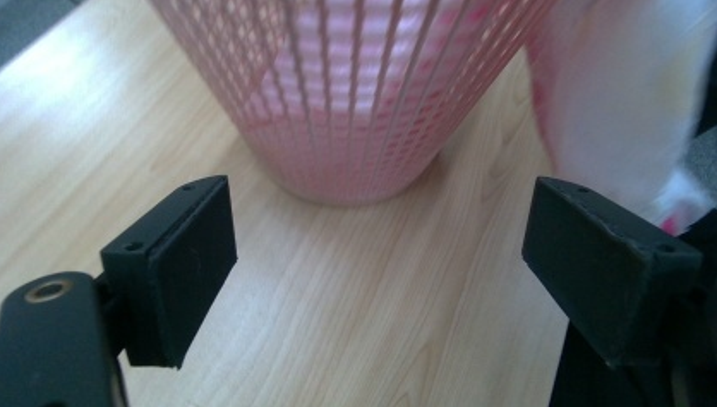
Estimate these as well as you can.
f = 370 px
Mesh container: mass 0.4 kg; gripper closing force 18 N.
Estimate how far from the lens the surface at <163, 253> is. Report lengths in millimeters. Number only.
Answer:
70
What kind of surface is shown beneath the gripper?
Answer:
It is a light surface with a wood grain.
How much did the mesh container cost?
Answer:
I can't tell its price from the photo.
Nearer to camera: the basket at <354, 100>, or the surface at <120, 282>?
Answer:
surface at <120, 282>
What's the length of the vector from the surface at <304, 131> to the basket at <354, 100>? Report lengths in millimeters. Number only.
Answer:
45
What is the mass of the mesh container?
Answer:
0.4 kg
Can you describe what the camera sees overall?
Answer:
A pink mesh container stands on a pale wooden surface, with two dark gripper jaws open in front of it. On the right, a blurry white and pink item hangs near the container.
